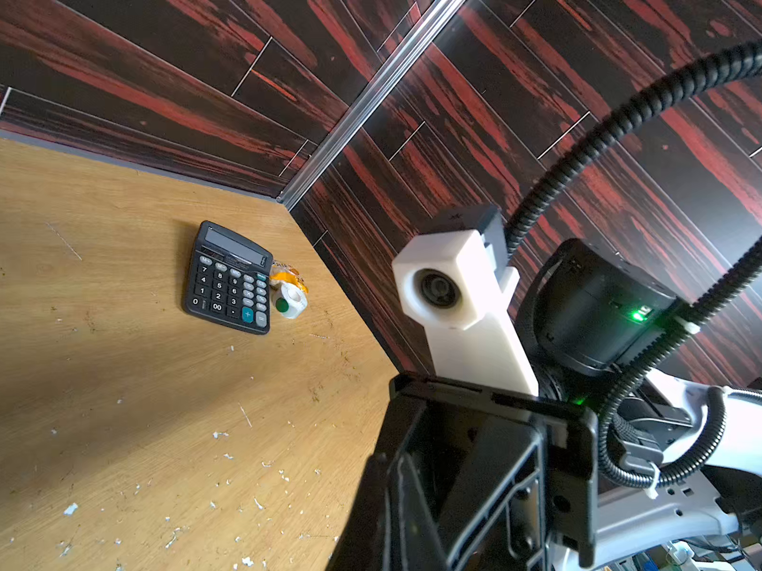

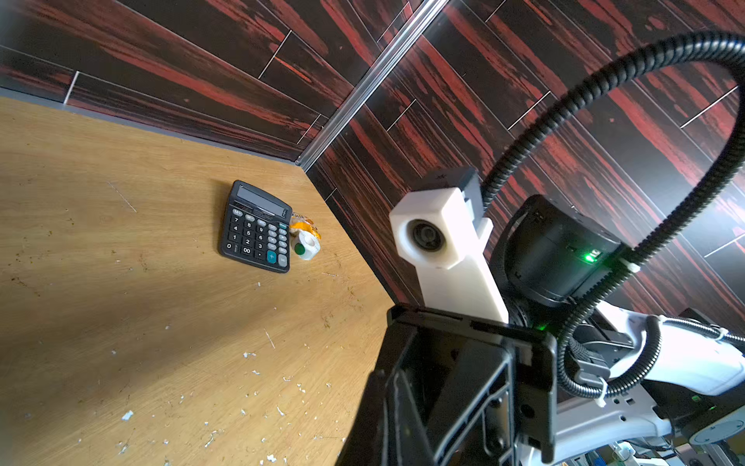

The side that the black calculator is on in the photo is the left.
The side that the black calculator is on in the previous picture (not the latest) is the left.
